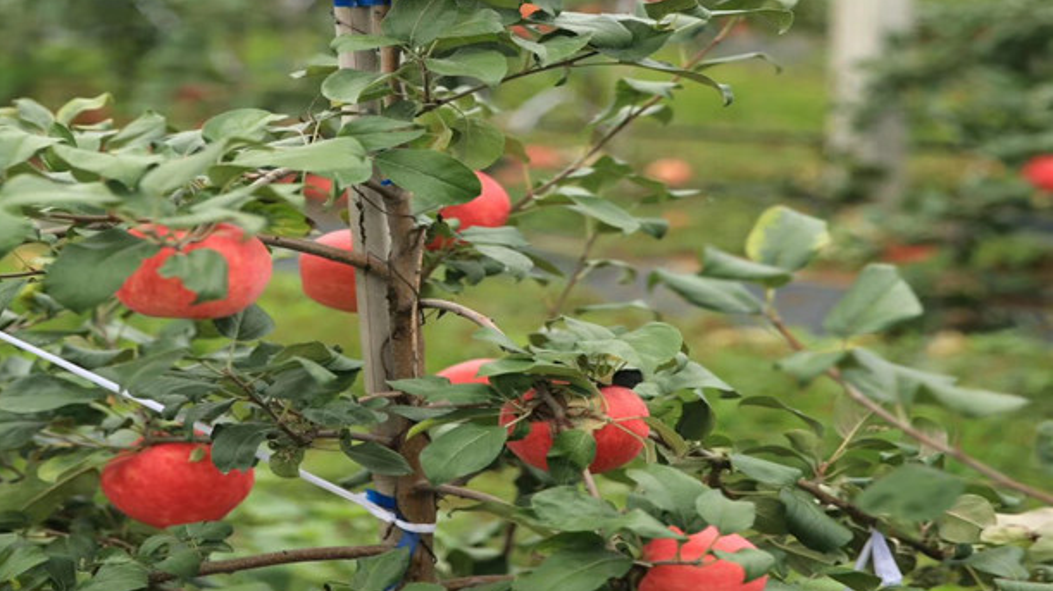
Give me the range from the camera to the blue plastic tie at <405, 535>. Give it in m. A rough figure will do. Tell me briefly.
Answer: In camera coordinates, the blue plastic tie at <405, 535> has a depth of 1.3 m.
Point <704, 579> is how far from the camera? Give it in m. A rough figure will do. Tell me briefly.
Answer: The depth of point <704, 579> is 1.1 m.
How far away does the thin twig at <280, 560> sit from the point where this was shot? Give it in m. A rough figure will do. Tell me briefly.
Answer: The thin twig at <280, 560> sits 1.2 m from the camera.
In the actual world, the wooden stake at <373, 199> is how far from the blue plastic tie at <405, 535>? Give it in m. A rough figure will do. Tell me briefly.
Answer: From the wooden stake at <373, 199> to the blue plastic tie at <405, 535> it is 0.2 m.
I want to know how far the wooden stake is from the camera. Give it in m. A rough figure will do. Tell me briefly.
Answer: The z-distance from the camera to the wooden stake is 1.2 m.
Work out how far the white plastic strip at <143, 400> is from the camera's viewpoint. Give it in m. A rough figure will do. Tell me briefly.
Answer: The white plastic strip at <143, 400> lies at roughly 1.2 m from the camera.
